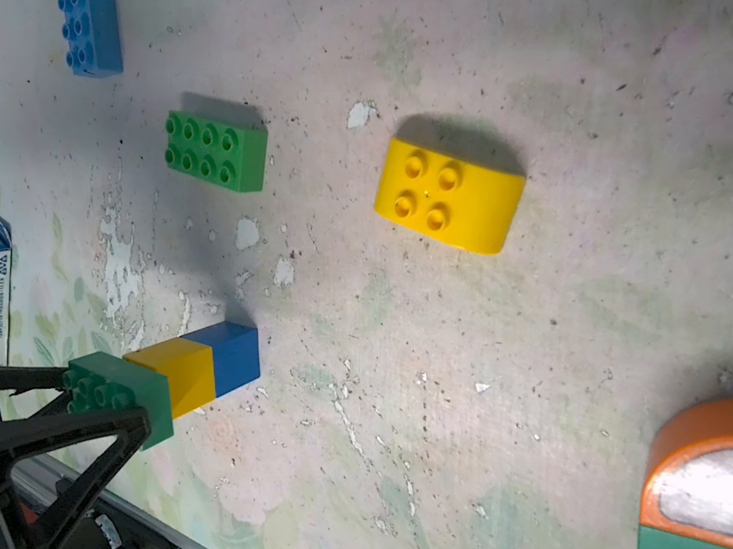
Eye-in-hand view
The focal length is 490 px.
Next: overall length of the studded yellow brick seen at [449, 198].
Approx. 5.7 centimeters.
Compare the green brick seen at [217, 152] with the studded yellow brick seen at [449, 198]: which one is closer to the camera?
The studded yellow brick.
